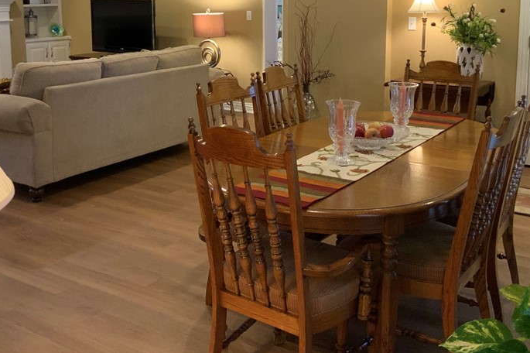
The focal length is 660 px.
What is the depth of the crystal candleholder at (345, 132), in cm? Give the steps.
Opposite edges: (342, 99), (347, 165)
Actual size ≈ 27.0 cm
Apparent size = √((347 − 342)² + (165 − 99)²) = 66 px
Depth = focal length × actual size / apparent size = 660 × 27.0 / 66 = 270.0 cm
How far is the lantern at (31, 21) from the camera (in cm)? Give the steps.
Opposite edges: (30, 8), (32, 37)
Actual size ≈ 38.7 cm
Apparent size = √((32 − 30)² + (37 − 8)²) = 29 px
Depth = focal length × actual size / apparent size = 660 × 38.7 / 29 = 880.8 cm
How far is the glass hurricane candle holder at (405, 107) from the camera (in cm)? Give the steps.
Opposite edges: (400, 81), (400, 141)
Actual size ≈ 27.8 cm
Apparent size = 141 − 81 = 60 px
Depth = focal length × actual size / apparent size = 660 × 27.8 / 60 = 305.8 cm
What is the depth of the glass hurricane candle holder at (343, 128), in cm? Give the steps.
Opposite edges: (343, 99), (343, 165)
Actual size ≈ 27.1 cm
Apparent size = 165 − 99 = 66 px
Depth = focal length × actual size / apparent size = 660 × 27.1 / 66 = 271.0 cm
